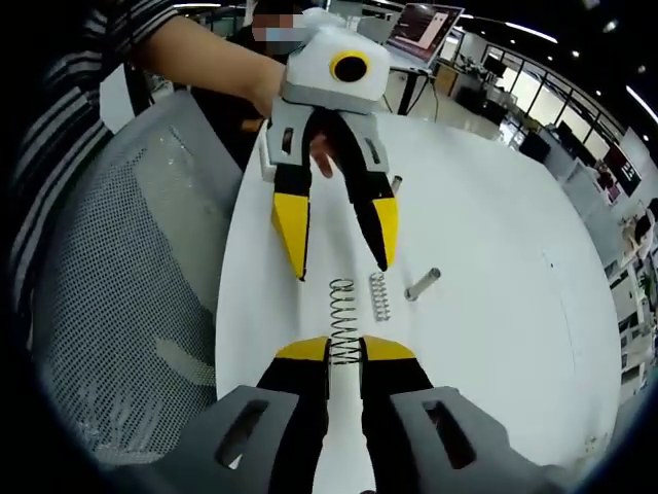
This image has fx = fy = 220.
Question: farther from camera: pixel (256, 200) or pixel (423, 342)?
Answer: pixel (256, 200)

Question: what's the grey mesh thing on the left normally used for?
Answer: sitting on

Question: Given pixel (436, 298) and pixel (168, 311), return the one farther from the camera.
Answer: pixel (436, 298)

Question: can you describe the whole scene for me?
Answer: a white table in an office-like room has metal springs and small cylindrical metal pieces on it, with one gripper reaching in from the bottom and another held above the table by a person. there's a grey mesh chair on the left and someone in a striped top beside it. a screen and more desks can be seen in the background.

Question: Please tell me the depth of the pin at (421, 282) as seen from the camera.
Answer: approximately 202 mm

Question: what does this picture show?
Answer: two grippers with black and yellow fingers over a white table with a couple of metal springs and small metal pins on it.

